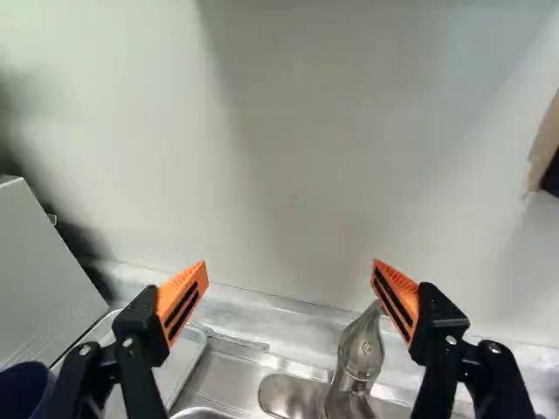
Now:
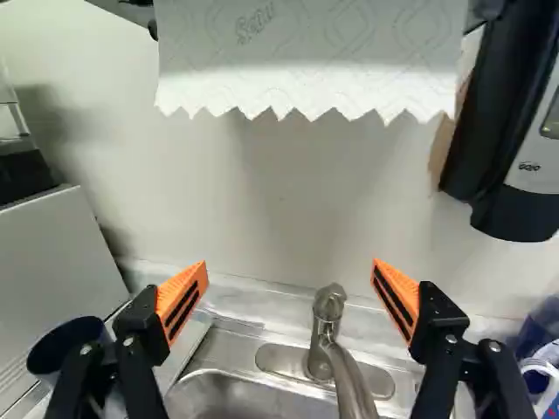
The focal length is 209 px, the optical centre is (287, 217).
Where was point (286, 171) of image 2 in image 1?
[301, 156]
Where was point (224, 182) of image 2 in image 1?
[212, 171]
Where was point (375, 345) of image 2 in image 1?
[407, 377]
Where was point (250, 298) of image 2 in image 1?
[251, 316]
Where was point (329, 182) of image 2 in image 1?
[367, 173]
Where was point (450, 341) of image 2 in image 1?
on the gripper
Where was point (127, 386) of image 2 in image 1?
on the gripper
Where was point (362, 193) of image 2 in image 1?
[417, 190]
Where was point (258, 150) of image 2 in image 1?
[260, 124]
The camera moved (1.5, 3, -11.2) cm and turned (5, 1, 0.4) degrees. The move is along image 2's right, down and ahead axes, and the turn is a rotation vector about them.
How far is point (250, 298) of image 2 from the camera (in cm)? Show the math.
In image 1: (251, 316)
Lens distortion: small
With the camera's turn undone = (251, 316) rotated by (-5, -1, -0.4) degrees = (246, 340)
Shift in y = 340 − 298 = 42 px
Pixels from centre = 340 − 217 = 123 px
Depth = (focal length × move down − pixels from centre × move ahead) / shift = (209 × 3 − 123 × (-11.2)) / 42 = (627 − (-1377.6)) / 42 = 2004.6 / 42 = 47.7 cm
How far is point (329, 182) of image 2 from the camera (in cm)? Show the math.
In image 1: (367, 173)
Lens distortion: small
With the camera's turn undone = (367, 173) rotated by (-5, -1, -0.4) degrees = (361, 191)
Shift in x = 361 − 329 = 32 px
Pixels from centre = 361 − 287 = 74 px
Depth = (focal length × move right − pixels from centre × move ahead) / shift = (209 × 1.5 − 74 × (-11.2)) / 32 = (313.5 − (-828.8)) / 32 = 1142.3 / 32 = 35.7 cm
